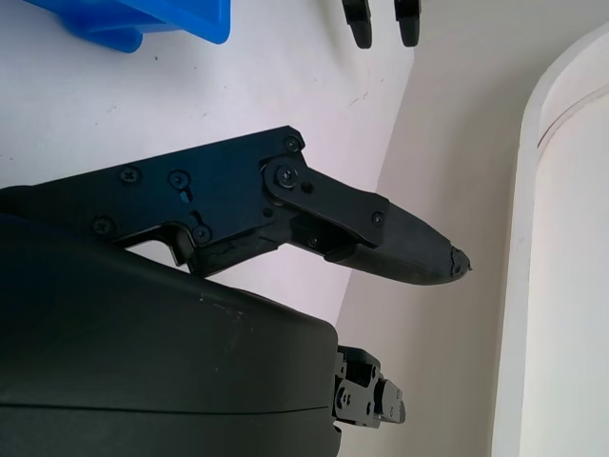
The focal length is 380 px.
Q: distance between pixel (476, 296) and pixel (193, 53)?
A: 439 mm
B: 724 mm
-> B
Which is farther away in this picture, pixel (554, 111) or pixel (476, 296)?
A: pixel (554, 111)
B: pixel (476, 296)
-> A
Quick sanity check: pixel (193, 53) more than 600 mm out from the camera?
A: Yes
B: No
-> B
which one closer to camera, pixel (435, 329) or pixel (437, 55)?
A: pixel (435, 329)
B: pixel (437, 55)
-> A
